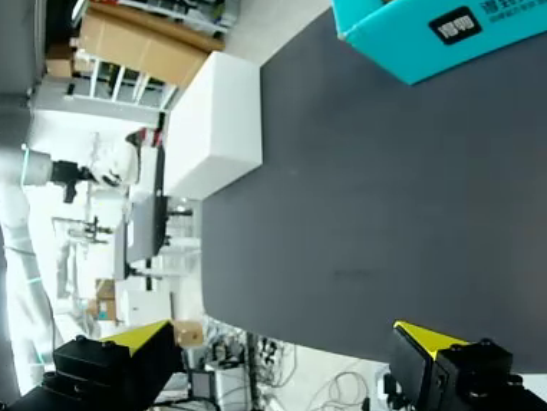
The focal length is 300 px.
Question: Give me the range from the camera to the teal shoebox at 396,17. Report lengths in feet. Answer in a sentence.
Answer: The picture puts the teal shoebox at 396,17 at a depth of 0.9ft.

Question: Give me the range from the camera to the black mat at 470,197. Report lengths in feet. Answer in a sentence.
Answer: The picture puts the black mat at 470,197 at a depth of 1.1ft.

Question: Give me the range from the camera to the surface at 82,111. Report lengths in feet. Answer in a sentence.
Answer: The picture puts the surface at 82,111 at a depth of 13.9ft.

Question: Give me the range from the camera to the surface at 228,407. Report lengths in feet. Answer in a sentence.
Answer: The picture puts the surface at 228,407 at a depth of 5.9ft.

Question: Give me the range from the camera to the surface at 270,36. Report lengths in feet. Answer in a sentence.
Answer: The picture puts the surface at 270,36 at a depth of 7.7ft.

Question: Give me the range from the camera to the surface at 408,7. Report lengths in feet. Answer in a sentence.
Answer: The picture puts the surface at 408,7 at a depth of 0.8ft.

